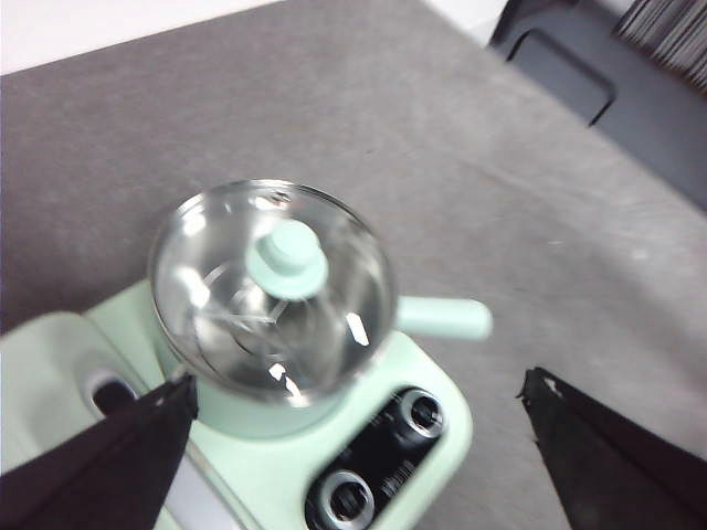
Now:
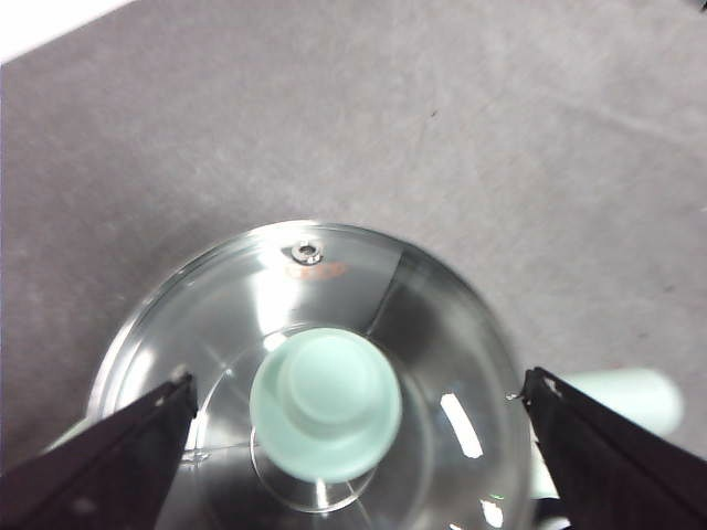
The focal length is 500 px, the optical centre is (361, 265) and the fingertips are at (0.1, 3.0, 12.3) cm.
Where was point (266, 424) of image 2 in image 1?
[256, 266]
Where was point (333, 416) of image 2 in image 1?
[293, 258]
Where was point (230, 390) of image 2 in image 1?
[220, 283]
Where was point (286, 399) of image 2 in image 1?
[270, 249]
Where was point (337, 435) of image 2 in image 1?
[292, 274]
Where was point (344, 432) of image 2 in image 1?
[296, 273]
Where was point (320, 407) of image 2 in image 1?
[286, 254]
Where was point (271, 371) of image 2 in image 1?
[260, 243]
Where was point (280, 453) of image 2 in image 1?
[263, 280]
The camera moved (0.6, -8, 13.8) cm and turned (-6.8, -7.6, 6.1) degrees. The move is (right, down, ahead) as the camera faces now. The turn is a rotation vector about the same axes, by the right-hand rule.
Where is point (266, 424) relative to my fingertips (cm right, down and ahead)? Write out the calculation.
Match in image 1: (256, 266)
Lens distortion: small
Without the rotation = (256, 266) rotated by (6.8, 7.6, -6.1) degrees = (321, 215)
Parallax in y = 215 - 424 = -209 px
Pixels from centre = 215 - 265 = -50 px
Depth = (focal length * move down - pixels from centre * move ahead) / parallax = (500 * (-8) - (-50) * 13.8) / (-209) = (-4000 - (-690)) / (-209) = -3310 / (-209) = 15.8 cm
Right of the camera = (x - centre x) * depth / focal length = (266 - 361) * 15.8 / 500 = -3.0 cm
Down from the camera = (y - centre y) * depth / focal length = (424 - 265) * 15.8 / 500 = 5.0 cm
Offset = (right, down, depth) - fingertips = (-3.0, 5.0, 15.8) - (0.1, 3.0, 12.3) = (-3.1, 2.0, 3.5) cm
Would the fingertips close on that exact spot? no
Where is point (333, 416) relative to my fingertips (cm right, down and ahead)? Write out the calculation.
Match in image 1: (293, 258)
Lens distortion: small
Without the rotation = (293, 258) rotated by (6.8, 7.6, -6.1) degrees = (356, 202)
Parallax in y = 202 - 416 = -214 px
Pixels from centre = 202 - 265 = -63 px
Depth = (focal length * move down - pixels from centre * move ahead) / parallax = (500 * (-8) - (-63) * 13.8) / (-214) = (-4000 - (-869.4)) / (-214) = -3130.6 / (-214) = 14.6 cm
Right of the camera = (x - centre x) * depth / focal length = (333 - 361) * 14.6 / 500 = -0.8 cm
Down from the camera = (y - centre y) * depth / focal length = (416 - 265) * 14.6 / 500 = 4.4 cm
Offset = (right, down, depth) - fingertips = (-0.8, 4.4, 14.6) - (0.1, 3.0, 12.3) = (-0.9, 1.4, 2.3) cm
Would the fingertips close on that exact spot? no
